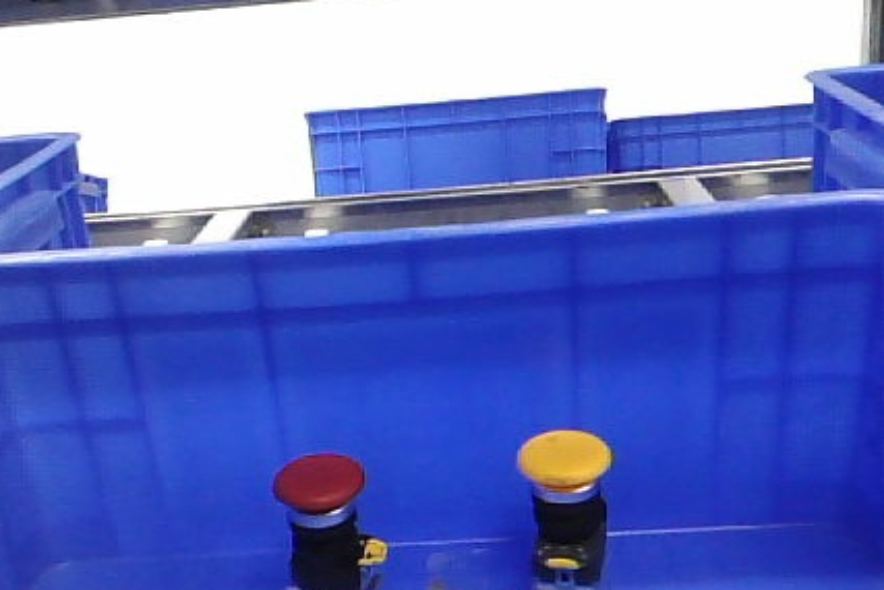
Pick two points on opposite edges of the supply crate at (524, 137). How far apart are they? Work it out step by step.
Actual size ≈ 39.5 cm
Edge pixels: (312, 155), (605, 130)
Size in pixels = √((605 - 312)² + (155 - 130)²) = 294 px
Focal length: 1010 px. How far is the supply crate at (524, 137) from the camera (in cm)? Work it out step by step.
Distance from the camera = focal length × actual size / size in pixels = 1010 × 39.5 / 294 = 135.7 cm
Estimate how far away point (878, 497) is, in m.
0.444
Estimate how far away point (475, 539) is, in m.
0.493
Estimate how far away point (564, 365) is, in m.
0.452
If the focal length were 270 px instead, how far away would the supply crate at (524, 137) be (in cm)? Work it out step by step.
Distance from the camera = focal length × actual size / size in pixels = 270 × 39.5 / 294 = 36.3 cm
